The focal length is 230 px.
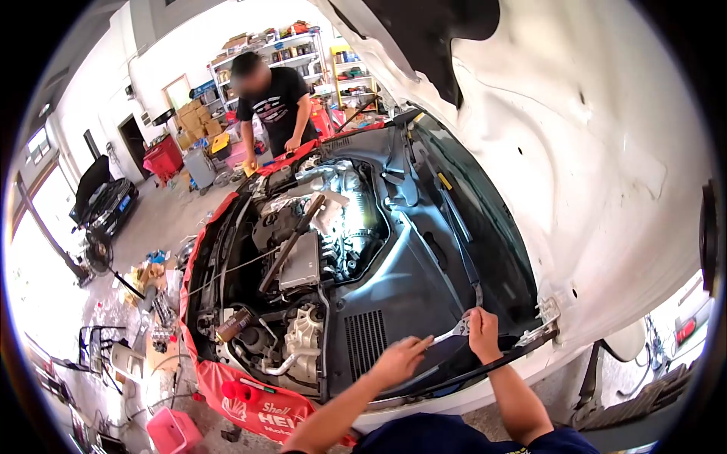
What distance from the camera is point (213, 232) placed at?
4.087 ft

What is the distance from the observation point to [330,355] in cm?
61.4

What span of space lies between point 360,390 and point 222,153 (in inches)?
161.38

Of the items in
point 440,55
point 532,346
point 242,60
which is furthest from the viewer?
point 242,60

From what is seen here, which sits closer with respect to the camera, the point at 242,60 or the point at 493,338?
the point at 493,338

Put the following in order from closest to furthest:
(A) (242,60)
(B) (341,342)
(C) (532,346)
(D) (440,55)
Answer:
1. (C) (532,346)
2. (D) (440,55)
3. (B) (341,342)
4. (A) (242,60)

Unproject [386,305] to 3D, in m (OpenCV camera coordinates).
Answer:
(0.069, 0.193, 0.656)

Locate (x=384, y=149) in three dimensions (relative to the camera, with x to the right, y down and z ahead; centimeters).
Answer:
(12.0, -49.6, 121.9)

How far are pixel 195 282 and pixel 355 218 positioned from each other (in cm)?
91.7

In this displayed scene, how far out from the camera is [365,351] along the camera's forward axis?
60.8 centimetres

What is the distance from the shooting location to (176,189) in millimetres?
3763

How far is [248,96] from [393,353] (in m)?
1.758

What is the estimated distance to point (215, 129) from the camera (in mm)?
3559

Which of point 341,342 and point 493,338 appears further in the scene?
point 341,342

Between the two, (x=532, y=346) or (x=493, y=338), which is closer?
(x=532, y=346)

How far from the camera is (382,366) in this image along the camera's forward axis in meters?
0.450

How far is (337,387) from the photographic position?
57.1cm

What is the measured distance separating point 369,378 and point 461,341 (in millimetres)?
289

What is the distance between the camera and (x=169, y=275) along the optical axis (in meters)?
1.911

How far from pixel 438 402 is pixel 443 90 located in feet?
2.840

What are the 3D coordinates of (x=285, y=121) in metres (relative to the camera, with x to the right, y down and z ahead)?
(-0.565, -0.866, 1.489)

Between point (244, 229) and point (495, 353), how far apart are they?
1.412m

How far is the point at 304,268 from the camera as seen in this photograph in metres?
0.818
